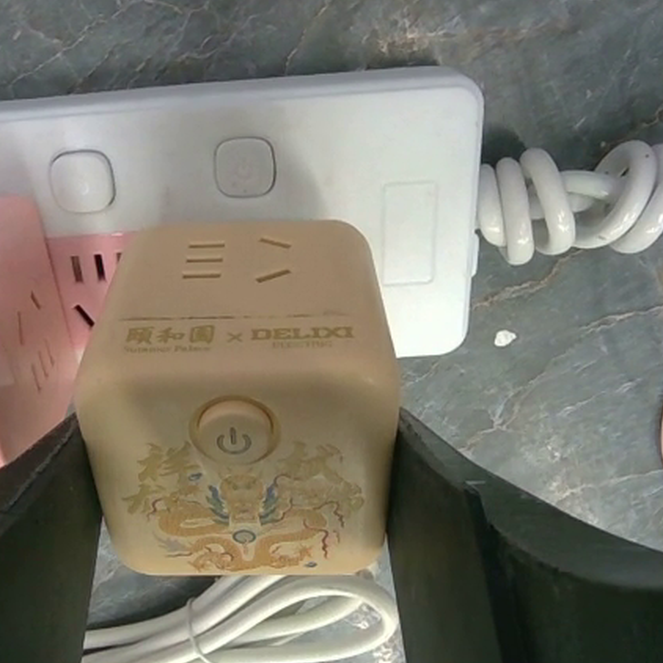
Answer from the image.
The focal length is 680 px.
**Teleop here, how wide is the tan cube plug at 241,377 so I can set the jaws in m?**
Roughly 0.056 metres.

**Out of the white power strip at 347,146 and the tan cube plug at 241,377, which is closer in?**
The tan cube plug.

